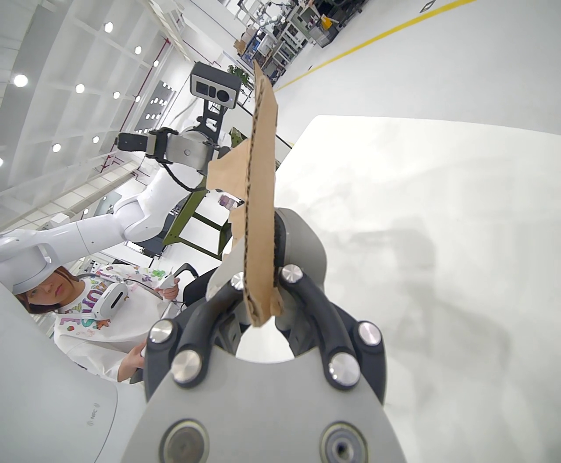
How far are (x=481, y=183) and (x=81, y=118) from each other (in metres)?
6.425

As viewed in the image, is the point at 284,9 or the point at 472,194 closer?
the point at 472,194

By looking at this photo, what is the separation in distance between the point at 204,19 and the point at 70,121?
3457mm

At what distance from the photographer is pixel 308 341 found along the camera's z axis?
0.076 m

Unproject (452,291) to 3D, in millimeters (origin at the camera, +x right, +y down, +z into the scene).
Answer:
(161, 66, 183)

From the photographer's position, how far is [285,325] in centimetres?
9.2

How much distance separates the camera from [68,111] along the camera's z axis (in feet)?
12.761

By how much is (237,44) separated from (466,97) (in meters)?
3.992

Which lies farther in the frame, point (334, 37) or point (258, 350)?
point (334, 37)

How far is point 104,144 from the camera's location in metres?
5.256

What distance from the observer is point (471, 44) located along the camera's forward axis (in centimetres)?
100.2

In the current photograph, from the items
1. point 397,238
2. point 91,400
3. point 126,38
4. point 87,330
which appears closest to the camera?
point 397,238

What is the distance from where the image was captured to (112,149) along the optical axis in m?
5.493

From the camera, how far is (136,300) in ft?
2.709

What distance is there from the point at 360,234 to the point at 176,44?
6408 mm

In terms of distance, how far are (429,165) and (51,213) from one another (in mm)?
6485

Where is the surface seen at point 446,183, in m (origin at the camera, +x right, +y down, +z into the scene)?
(0.196, -0.043, 0.234)

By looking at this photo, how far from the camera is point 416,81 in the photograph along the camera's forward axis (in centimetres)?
120.3

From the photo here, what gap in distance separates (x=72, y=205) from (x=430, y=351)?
257.62 inches

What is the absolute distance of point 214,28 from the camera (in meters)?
3.773

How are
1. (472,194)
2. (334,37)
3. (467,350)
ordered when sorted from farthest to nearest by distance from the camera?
(334,37) → (472,194) → (467,350)

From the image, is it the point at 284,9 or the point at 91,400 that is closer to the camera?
the point at 91,400

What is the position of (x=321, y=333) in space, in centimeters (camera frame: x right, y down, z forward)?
(1.4, 3.7, 6.8)
